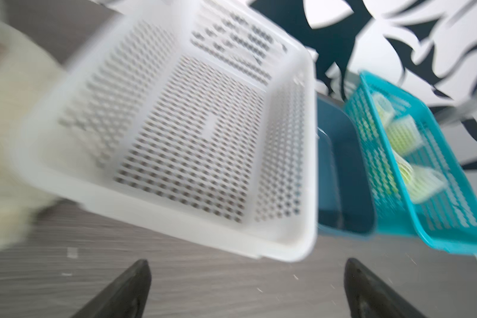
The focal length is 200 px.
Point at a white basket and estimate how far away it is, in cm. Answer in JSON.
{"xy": [171, 135], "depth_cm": 29.9}
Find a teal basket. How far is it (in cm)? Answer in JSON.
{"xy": [449, 221], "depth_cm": 43.5}
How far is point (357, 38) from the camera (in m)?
0.456
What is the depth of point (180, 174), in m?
0.280
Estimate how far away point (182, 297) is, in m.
0.224
